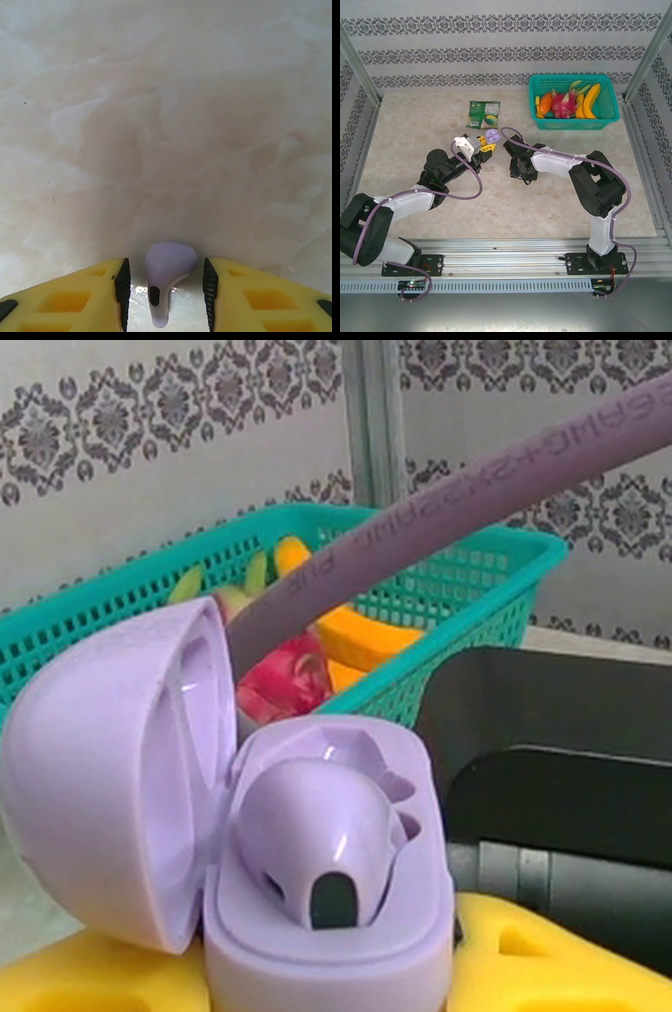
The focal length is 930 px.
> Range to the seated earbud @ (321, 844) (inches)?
~2.8 inches
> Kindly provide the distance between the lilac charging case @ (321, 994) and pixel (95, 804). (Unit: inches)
~0.8 inches
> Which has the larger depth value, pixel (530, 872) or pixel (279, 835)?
pixel (530, 872)
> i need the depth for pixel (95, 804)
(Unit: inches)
~2.6 inches
